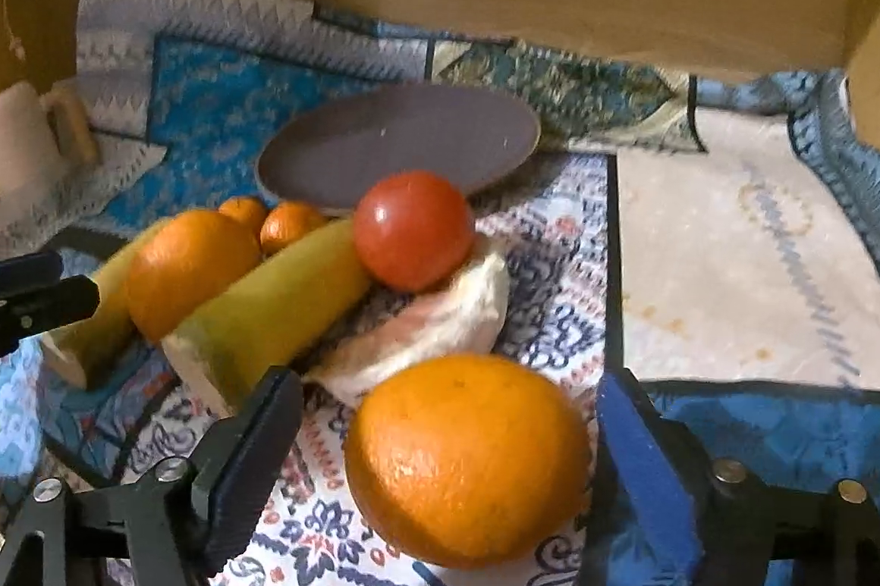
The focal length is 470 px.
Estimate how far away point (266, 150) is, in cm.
31.4
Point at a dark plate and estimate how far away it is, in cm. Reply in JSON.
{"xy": [470, 136], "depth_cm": 32.6}
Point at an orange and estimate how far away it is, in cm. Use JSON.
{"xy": [466, 455], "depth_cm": 9.2}
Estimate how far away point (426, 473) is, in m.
0.091
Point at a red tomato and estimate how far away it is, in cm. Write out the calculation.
Position in the image: (412, 222)
Edge pixels: (359, 257), (467, 203)
Size in pixels = sqrt((467 - 359)^2 + (257 - 203)^2) = 121 px
True size: about 4.8 cm
Distance from the camera = focal length * true size / size in pixels = 470 * 4.8 / 121 = 18.6 cm
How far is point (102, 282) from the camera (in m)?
0.186
